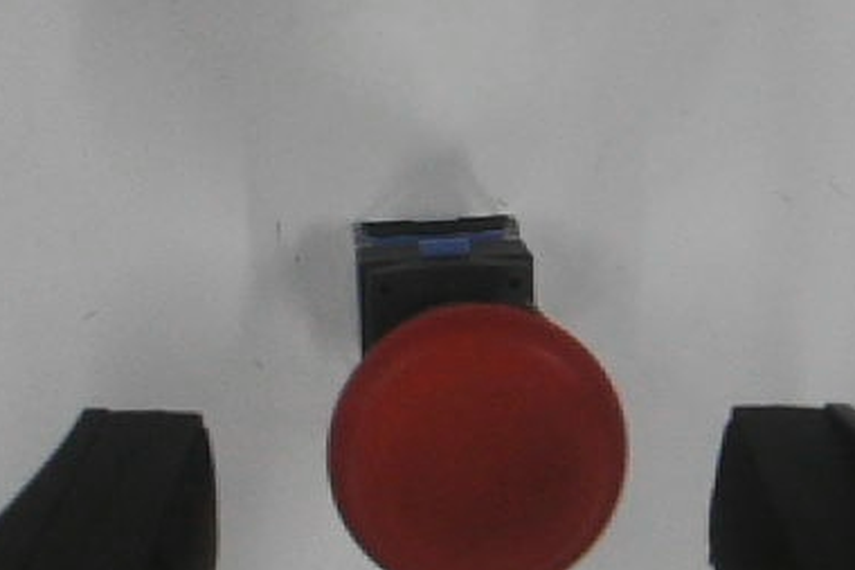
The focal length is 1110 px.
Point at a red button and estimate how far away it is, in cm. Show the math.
Location: (480, 438)
Edges: (329, 451), (626, 451)
Size in the image = 626 − 329 = 297 px
Physical size ≈ 3.9 cm
Distance = focal length × physical size / size in the image = 1110 × 3.9 / 297 = 14.6 cm
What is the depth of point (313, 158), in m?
0.21
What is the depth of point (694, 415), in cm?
22.7
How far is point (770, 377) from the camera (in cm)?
22.8
